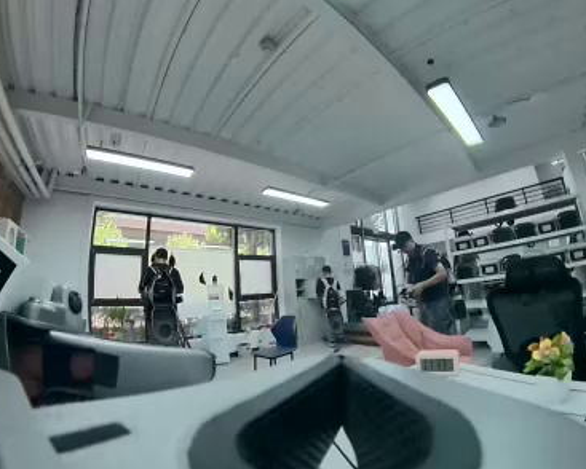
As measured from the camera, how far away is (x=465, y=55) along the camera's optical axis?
4.832 feet

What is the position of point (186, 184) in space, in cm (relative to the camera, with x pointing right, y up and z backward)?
(-172.3, 79.7, -382.8)

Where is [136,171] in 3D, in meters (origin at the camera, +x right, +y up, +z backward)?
(-2.307, 0.909, -3.327)

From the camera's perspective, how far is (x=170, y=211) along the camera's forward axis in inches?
162.73

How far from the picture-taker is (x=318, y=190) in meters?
4.084

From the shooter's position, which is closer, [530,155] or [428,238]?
[530,155]

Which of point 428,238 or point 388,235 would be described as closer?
point 428,238

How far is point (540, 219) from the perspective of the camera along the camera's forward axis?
2.188 meters

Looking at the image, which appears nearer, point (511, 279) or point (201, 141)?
point (511, 279)

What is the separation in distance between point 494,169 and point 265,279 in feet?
15.572

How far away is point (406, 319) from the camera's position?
1854 mm

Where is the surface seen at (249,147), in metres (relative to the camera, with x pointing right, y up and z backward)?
(-0.561, 1.086, -3.001)

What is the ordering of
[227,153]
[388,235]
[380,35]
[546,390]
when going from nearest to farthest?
[546,390] < [380,35] < [227,153] < [388,235]

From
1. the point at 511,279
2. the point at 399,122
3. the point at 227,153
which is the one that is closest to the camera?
the point at 511,279

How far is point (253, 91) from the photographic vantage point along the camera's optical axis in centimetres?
210.5

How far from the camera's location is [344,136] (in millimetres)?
2744

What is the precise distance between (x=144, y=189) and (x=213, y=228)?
1.426m

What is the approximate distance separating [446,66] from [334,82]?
104.7 cm

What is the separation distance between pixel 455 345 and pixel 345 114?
242.2 centimetres

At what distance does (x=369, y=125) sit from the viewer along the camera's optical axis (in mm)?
2500

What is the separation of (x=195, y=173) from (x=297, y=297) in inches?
120.68

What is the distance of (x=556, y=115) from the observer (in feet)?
5.745

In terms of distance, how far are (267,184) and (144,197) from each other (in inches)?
80.14
